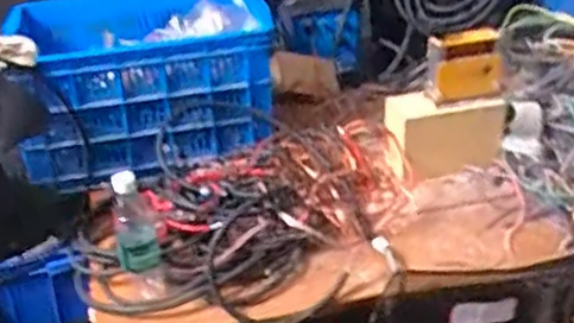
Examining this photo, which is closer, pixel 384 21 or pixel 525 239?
pixel 525 239

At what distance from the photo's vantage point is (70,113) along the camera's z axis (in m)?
1.407

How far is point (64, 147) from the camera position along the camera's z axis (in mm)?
1441

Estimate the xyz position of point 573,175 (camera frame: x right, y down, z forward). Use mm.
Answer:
(530, 27, 1465)

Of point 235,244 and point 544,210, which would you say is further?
point 544,210

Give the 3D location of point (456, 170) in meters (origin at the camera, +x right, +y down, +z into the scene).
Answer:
(0.332, 0.019, 1.532)

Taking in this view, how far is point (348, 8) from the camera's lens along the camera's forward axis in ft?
6.909

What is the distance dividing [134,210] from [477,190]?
657 millimetres

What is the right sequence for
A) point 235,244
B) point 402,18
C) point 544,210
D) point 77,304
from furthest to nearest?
point 402,18 > point 77,304 > point 544,210 > point 235,244

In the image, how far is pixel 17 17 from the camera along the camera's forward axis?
1.611m

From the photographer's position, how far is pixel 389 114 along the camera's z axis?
1468 mm

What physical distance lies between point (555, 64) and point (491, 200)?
41.3 centimetres

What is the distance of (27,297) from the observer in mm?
1841

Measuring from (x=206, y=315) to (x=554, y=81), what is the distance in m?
0.937

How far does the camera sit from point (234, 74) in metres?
1.527

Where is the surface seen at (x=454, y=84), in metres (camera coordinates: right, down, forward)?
(0.318, -0.146, 1.497)

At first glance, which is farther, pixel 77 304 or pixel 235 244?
pixel 77 304

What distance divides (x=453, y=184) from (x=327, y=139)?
0.267m

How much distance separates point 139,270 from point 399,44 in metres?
1.187

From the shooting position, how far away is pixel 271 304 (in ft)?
3.996

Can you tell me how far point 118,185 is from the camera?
113.8 cm

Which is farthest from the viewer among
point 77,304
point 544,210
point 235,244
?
point 77,304

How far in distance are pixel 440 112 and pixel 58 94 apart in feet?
2.378
